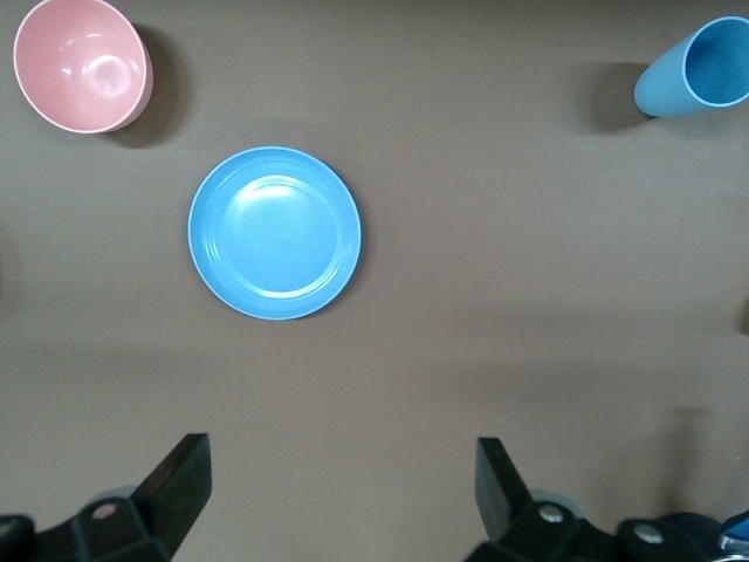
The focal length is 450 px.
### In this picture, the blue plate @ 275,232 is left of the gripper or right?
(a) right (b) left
(b)

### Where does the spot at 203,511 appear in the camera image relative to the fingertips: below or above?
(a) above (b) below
(b)

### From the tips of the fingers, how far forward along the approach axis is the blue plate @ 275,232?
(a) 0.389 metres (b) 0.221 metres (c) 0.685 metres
(a)

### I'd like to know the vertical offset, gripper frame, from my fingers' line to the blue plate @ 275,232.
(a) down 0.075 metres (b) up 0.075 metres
(b)

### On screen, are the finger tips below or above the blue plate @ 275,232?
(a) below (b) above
(a)

